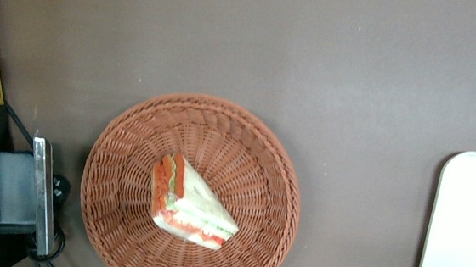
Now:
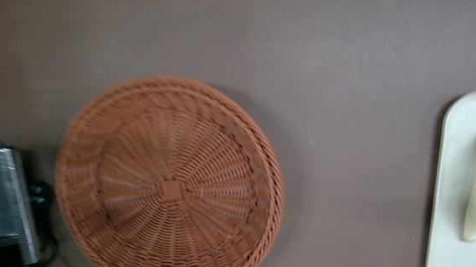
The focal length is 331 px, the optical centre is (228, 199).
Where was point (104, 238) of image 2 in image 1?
[116, 239]
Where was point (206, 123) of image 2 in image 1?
[234, 143]
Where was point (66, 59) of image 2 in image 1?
[110, 65]
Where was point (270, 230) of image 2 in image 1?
[281, 249]
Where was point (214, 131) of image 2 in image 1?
[240, 152]
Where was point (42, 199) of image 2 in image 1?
[60, 193]
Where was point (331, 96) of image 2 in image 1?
[348, 136]
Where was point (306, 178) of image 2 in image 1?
[316, 206]
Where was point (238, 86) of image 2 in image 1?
[267, 114]
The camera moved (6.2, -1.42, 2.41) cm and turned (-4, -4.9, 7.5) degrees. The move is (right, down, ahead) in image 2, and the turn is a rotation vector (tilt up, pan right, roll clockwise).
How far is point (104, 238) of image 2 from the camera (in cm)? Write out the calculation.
In image 1: (116, 239)
Lens distortion: small
Corrected for the turn = (116, 239) rotated by (4, 4.9, -7.5) degrees = (152, 227)
Shift in x = 152 − 104 = 48 px
Pixels from centre = 152 − 228 = -76 px
Depth = (focal length × move right − pixels from centre × move ahead) ÷ shift = (331 × 6.2 − (-76) × 2.41) ÷ 48 = (2052.2 − (-183.16)) ÷ 48 = 2235.36 ÷ 48 = 46.6 cm
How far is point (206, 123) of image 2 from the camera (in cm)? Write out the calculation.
In image 1: (234, 143)
Lens distortion: small
Corrected for the turn = (234, 143) rotated by (4, 4.9, -7.5) degrees = (254, 116)
Shift in x = 254 − 206 = 48 px
Pixels from centre = 254 − 228 = 26 px
Depth = (focal length × move right − pixels from centre × move ahead) ÷ shift = (331 × 6.2 − 26 × 2.41) ÷ 48 = (2052.2 − 62.66) ÷ 48 = 1989.54 ÷ 48 = 41.4 cm
